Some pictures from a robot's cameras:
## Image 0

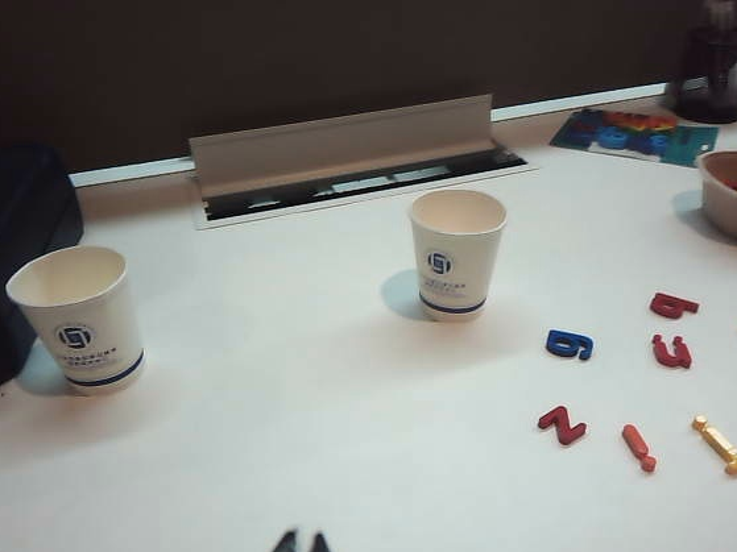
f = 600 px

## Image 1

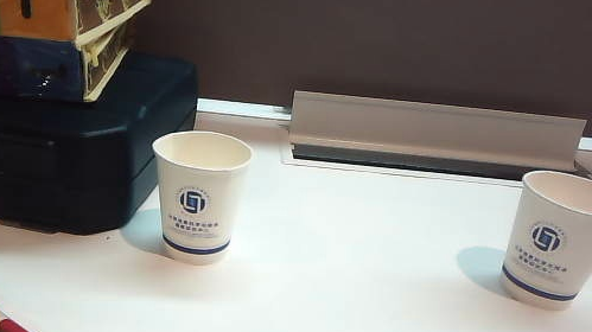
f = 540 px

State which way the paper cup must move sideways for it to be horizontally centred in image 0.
right

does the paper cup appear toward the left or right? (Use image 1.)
left

